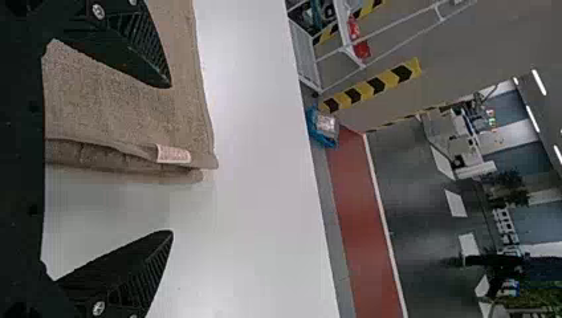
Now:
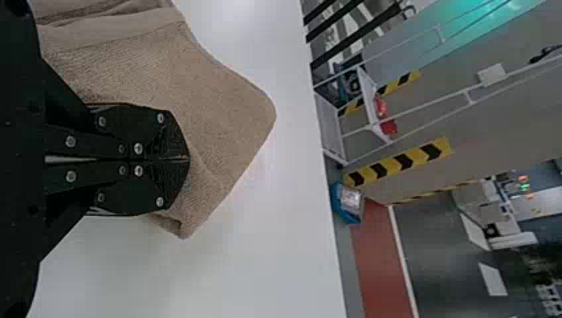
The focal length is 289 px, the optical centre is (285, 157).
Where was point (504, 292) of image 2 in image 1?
[464, 213]
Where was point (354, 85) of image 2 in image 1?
[329, 11]
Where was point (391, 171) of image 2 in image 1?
[365, 96]
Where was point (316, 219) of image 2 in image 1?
[281, 66]
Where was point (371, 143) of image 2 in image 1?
[345, 68]
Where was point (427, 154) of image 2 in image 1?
[398, 76]
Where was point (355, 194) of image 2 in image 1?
[331, 118]
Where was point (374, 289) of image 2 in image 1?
[348, 206]
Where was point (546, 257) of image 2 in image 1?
[504, 185]
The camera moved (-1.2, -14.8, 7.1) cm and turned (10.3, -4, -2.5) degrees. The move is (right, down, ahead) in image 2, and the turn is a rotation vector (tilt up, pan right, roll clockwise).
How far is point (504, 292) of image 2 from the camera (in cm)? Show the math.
In image 1: (464, 213)
Lens distortion: small
Without the rotation = (464, 213) rotated by (-10.3, 4, 2.5) degrees = (501, 283)
Shift in y = 283 - 292 = -9 px, too small to triangulate
Depth ≈ 626.4 cm
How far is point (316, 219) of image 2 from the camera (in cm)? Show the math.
In image 1: (281, 66)
Lens distortion: small
Without the rotation = (281, 66) rotated by (-10.3, 4, 2.5) degrees = (304, 121)
Shift in y = 121 - 219 = -98 px
Pixels from centre = 121 - 157 = -36 px
Depth = (focal length × move down - pixels from centre × move ahead) / shift = (289 × (-14.8) - (-36) × 7.1) / (-98) = (-4277.2 - (-255.6)) / (-98) = -4021.6 / (-98) = 41.0 cm
